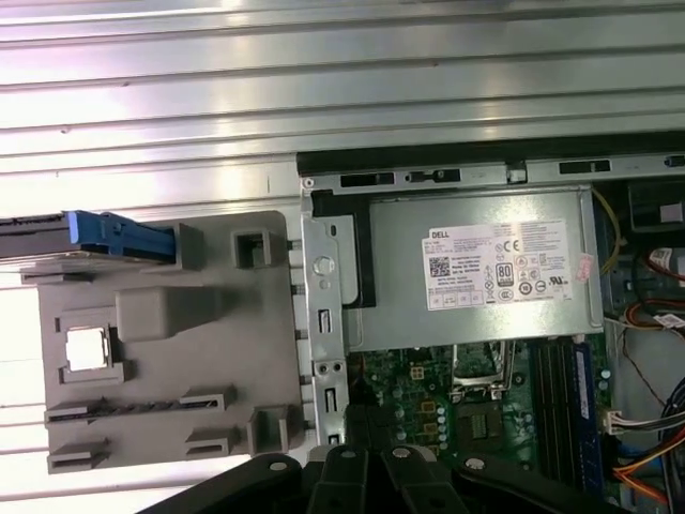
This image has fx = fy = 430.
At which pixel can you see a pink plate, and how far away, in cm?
I don't see the pink plate anywhere in the frame.
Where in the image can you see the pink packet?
I can't spot any pink packet.
At which pixel can you see the disk, and how far away, in cm?
<75, 236>, 21 centimetres
Guess how far the holder @ <170, 331> is from the lens. Roughly is fine.
about 23 centimetres
